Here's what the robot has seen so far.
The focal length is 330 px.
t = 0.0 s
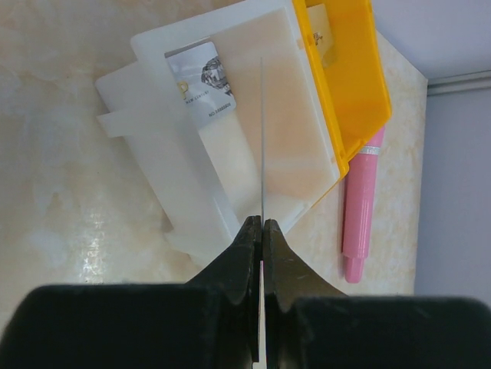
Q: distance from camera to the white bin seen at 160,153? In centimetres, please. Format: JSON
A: {"value_cm": 18.7}
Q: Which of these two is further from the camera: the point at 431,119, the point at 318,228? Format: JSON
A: {"value": "point at 431,119"}
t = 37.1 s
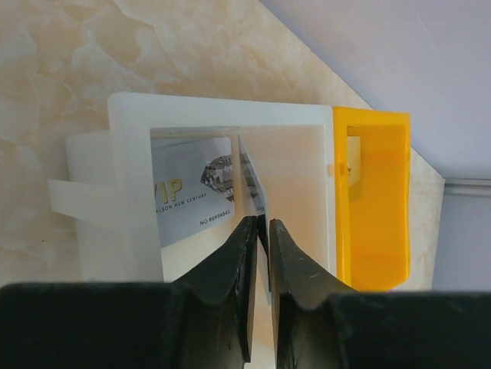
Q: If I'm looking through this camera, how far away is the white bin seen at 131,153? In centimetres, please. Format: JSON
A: {"value_cm": 10.2}
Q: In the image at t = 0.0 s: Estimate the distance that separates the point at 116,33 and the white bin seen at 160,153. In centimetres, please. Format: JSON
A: {"value_cm": 9.0}
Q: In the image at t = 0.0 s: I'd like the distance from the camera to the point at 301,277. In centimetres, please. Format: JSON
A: {"value_cm": 8.1}
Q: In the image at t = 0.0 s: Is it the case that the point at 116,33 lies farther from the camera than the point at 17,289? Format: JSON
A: {"value": true}
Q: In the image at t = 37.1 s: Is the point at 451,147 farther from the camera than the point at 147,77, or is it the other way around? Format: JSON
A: {"value": "point at 451,147"}
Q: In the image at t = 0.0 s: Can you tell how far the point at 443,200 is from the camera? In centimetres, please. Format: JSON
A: {"value_cm": 66.0}
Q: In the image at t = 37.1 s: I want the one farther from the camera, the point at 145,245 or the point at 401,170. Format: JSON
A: {"value": "point at 401,170"}
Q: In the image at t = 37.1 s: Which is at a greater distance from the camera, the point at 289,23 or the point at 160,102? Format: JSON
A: {"value": "point at 289,23"}
